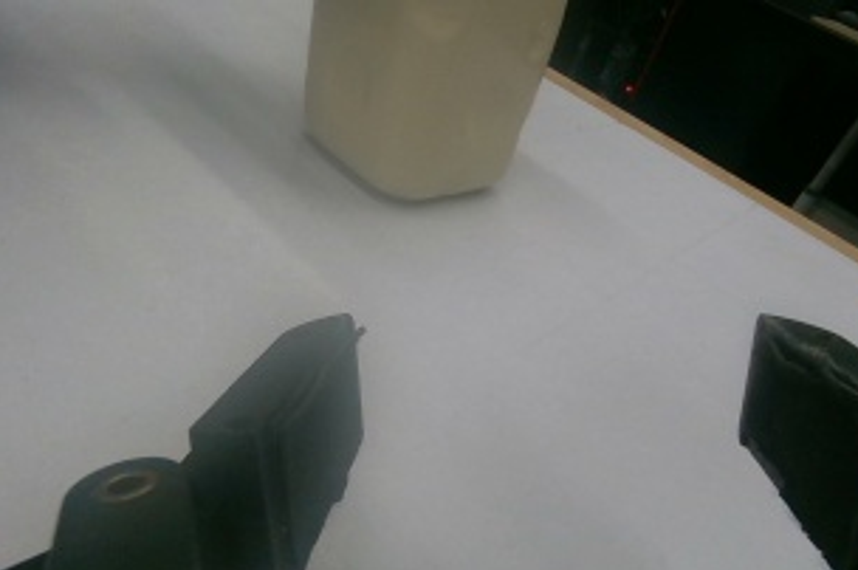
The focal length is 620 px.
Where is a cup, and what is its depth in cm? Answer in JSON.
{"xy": [430, 91], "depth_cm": 23.4}
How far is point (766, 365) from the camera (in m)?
0.091
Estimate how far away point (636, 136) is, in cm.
45.0
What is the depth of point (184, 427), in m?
0.155
